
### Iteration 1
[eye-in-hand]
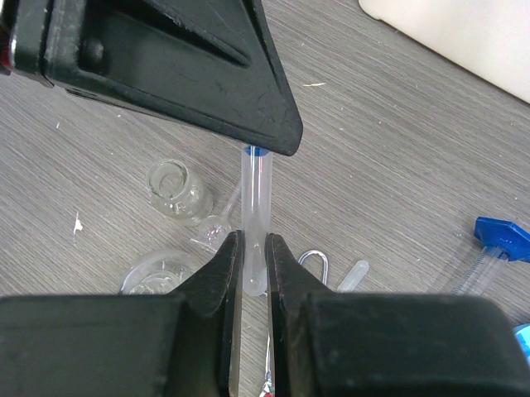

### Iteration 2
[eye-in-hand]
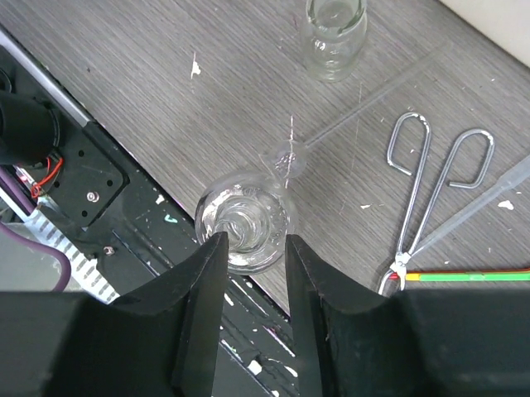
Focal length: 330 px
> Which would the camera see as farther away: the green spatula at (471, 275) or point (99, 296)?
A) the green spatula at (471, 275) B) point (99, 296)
B
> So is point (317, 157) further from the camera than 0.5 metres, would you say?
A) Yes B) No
B
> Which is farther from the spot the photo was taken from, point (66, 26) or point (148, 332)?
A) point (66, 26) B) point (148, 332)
A
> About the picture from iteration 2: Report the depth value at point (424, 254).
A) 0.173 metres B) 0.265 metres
B
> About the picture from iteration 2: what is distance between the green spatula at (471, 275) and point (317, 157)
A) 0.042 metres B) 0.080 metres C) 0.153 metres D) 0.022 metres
C
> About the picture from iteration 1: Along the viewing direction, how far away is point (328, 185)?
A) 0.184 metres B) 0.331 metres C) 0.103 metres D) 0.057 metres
B
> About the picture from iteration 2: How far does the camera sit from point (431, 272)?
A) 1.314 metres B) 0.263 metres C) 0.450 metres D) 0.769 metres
B
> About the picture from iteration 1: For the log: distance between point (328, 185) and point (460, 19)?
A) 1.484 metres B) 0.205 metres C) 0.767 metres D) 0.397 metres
B
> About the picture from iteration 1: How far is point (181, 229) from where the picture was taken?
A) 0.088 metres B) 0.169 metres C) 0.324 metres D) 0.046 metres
C
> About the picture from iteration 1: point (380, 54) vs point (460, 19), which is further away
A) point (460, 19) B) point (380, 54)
B
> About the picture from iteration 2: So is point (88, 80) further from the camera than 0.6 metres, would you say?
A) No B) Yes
A
